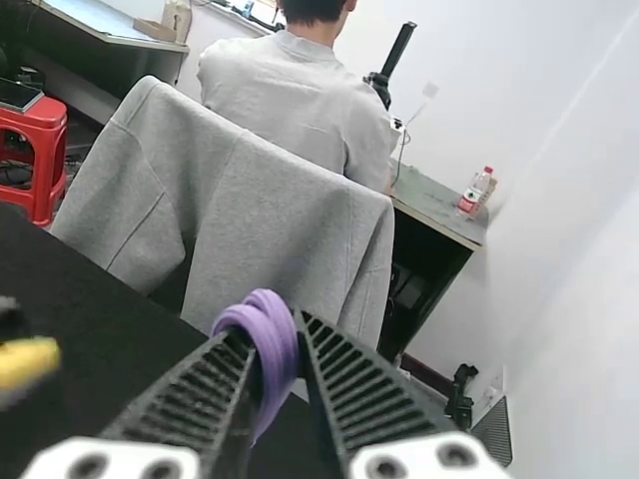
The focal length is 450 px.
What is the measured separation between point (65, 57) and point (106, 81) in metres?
0.247

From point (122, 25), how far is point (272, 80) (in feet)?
5.146

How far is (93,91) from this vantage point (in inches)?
91.70

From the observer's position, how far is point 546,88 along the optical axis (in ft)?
5.395

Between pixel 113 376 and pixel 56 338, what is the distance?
0.085 metres

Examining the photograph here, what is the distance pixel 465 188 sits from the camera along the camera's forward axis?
1.832m

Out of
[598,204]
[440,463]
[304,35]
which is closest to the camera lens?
[440,463]

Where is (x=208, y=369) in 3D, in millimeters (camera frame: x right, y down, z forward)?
(-23, 30, 99)

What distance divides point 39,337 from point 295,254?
1.238 feet

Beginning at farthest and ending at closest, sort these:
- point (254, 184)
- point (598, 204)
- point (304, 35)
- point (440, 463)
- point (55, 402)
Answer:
point (598, 204)
point (304, 35)
point (254, 184)
point (55, 402)
point (440, 463)

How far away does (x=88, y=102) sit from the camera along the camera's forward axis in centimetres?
234.9

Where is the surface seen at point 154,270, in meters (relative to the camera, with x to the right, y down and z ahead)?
(-0.286, 0.064, 0.811)

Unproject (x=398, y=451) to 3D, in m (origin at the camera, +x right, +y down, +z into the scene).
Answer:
(0.014, 0.035, 0.074)

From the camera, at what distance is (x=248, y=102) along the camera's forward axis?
2.978 feet

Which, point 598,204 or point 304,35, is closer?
point 304,35

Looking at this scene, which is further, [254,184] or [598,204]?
[598,204]

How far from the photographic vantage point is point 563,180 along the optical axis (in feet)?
5.182

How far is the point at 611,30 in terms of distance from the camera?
1.524 meters

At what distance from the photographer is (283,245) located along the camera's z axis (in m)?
0.747

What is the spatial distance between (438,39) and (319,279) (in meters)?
1.375

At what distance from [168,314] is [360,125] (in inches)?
20.82

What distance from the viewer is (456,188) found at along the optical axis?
1856mm
